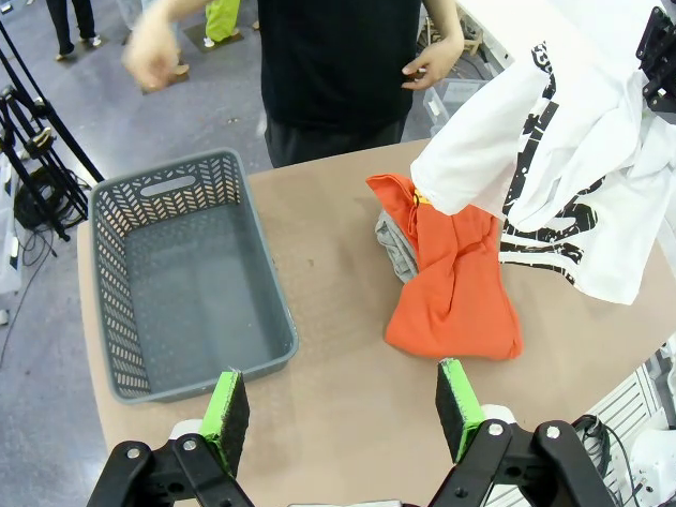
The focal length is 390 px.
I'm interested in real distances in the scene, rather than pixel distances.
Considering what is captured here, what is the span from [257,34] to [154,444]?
2.439 m

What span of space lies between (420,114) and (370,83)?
4.623 feet

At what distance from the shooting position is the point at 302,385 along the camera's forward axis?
51.1 cm

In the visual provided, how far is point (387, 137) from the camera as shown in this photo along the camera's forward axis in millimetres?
909

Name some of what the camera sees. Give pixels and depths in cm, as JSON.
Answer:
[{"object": "light grey garment", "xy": [393, 241], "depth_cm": 58.3}]

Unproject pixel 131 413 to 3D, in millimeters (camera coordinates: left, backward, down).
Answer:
(292, -460, 225)

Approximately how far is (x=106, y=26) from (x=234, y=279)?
2.839 meters

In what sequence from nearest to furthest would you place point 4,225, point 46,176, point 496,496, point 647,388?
point 496,496 < point 647,388 < point 4,225 < point 46,176

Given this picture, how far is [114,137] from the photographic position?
172.4cm

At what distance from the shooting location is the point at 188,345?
511mm

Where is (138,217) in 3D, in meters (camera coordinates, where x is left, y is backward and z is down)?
(0.313, -0.551, -0.057)

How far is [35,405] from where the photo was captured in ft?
3.684

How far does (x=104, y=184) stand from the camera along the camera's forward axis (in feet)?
1.537

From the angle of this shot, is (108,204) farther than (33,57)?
No

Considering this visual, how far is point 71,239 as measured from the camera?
1.456 m

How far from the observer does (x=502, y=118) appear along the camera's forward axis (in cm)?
35.9

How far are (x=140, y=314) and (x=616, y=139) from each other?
613mm

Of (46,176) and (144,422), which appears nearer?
(144,422)
